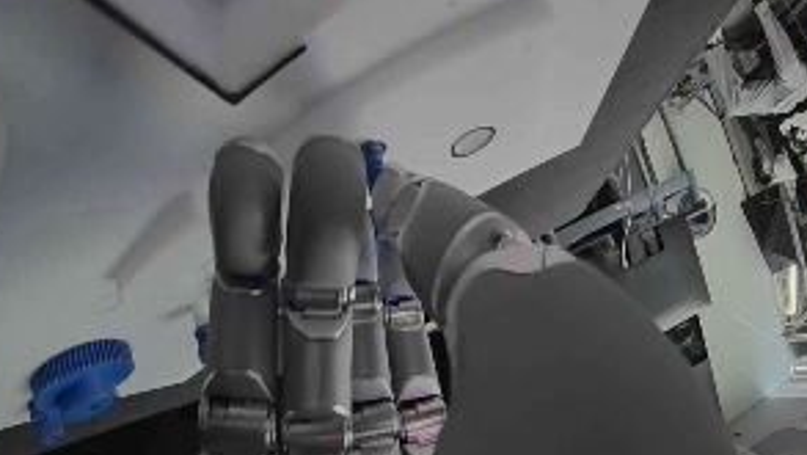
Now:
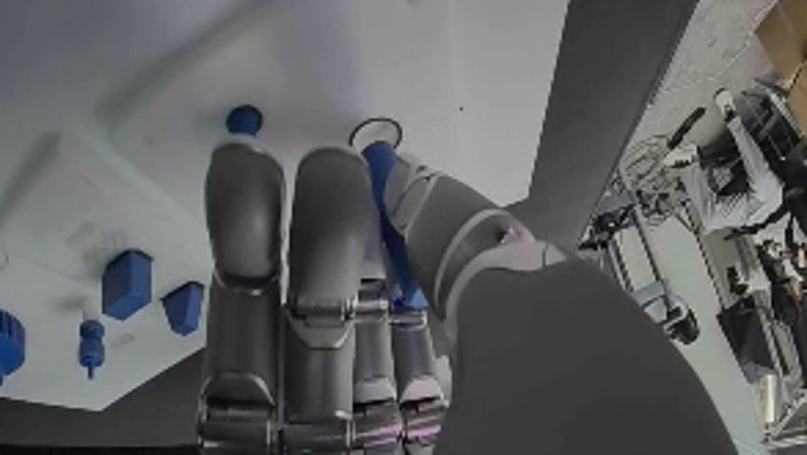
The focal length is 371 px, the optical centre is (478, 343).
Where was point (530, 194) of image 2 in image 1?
[583, 141]
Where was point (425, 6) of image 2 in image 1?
[530, 46]
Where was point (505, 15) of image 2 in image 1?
[590, 37]
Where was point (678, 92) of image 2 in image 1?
out of view
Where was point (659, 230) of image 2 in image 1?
[683, 114]
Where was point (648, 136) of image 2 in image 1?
hidden
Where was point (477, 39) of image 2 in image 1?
[565, 57]
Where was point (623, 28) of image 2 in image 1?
[681, 22]
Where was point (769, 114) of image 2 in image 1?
out of view
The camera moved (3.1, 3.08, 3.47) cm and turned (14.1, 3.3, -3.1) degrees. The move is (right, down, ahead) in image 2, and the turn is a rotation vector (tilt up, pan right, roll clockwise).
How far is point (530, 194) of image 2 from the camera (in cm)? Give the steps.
Same point in image 1: (583, 141)
Lens distortion: too large to triangulate
Depth by eye ≈ 24.5 cm
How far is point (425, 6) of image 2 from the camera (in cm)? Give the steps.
Same point in image 1: (530, 46)
Lens distortion: too large to triangulate
Depth by eye ≈ 9.5 cm
